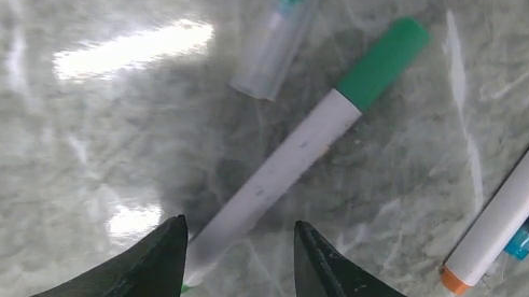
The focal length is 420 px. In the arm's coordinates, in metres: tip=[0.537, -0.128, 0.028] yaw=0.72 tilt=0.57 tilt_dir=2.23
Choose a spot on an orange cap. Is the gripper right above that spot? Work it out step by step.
Orange cap: pixel (454, 284)
Going straight down, the gripper lands at: (240, 224)
Offset right in the image ≈ 0.082 m
Offset up in the image ≈ -0.024 m
Image right, in the arm's axes = (cos(yaw), sin(yaw)) = (cos(0.72), sin(0.72)) = (0.752, 0.659)
Image up, in the arm's axes = (-sin(yaw), cos(yaw)) = (-0.659, 0.752)
Move = offset right · image right + offset up · image up = 0.082 · (0.752, 0.659) + (-0.024) · (-0.659, 0.752) = (0.077, 0.036) m
New position = tip + move = (0.537, -0.128) + (0.077, 0.036) = (0.614, -0.092) m
Length of the move = √(0.077² + 0.036²) = 0.085 m
Lined up (within 0.02 m)? 0.085 ≥ 0.02, so no
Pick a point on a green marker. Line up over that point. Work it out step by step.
Green marker: pixel (343, 105)
Going straight down, the gripper lands at: (240, 224)
Offset right in the image ≈ 0.033 m
Offset up in the image ≈ 0.045 m
Image right, in the arm's axes = (cos(yaw), sin(yaw)) = (cos(0.72), sin(0.72)) = (0.752, 0.659)
Image up, in the arm's axes = (-sin(yaw), cos(yaw)) = (-0.659, 0.752)
Move = offset right · image right + offset up · image up = 0.033 · (0.752, 0.659) + 0.045 · (-0.659, 0.752) = (-0.005, 0.056) m
New position = tip + move = (0.537, -0.128) + (-0.005, 0.056) = (0.532, -0.072) m
Length of the move = √((-0.005)² + 0.056²) = 0.056 m
Already lined up (within 0.02 m)? 0.056 ≥ 0.02, so no
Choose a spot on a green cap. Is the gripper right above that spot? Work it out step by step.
Green cap: pixel (395, 50)
Going straight down, the gripper lands at: (240, 224)
Offset right in the image ≈ 0.048 m
Offset up in the image ≈ 0.062 m
Image right, in the arm's axes = (cos(yaw), sin(yaw)) = (cos(0.72), sin(0.72)) = (0.752, 0.659)
Image up, in the arm's axes = (-sin(yaw), cos(yaw)) = (-0.659, 0.752)
Move = offset right · image right + offset up · image up = 0.048 · (0.752, 0.659) + 0.062 · (-0.659, 0.752) = (-0.005, 0.078) m
New position = tip + move = (0.537, -0.128) + (-0.005, 0.078) = (0.532, -0.050) m
Length of the move = √((-0.005)² + 0.078²) = 0.078 m
Lined up (within 0.02 m)? 0.078 ≥ 0.02, so no
